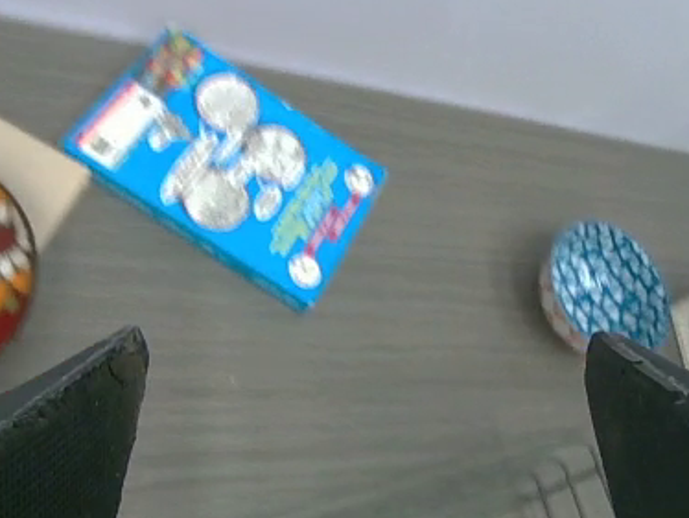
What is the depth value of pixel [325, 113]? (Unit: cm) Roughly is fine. 60 centimetres, roughly.
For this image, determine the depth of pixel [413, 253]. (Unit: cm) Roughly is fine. 58 centimetres from the camera.
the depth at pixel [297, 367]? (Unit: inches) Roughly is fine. Approximately 20 inches.
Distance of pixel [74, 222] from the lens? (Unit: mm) Roughly 486 millimetres from the viewpoint.
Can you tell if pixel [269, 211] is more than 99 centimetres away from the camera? no
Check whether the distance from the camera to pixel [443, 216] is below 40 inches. yes
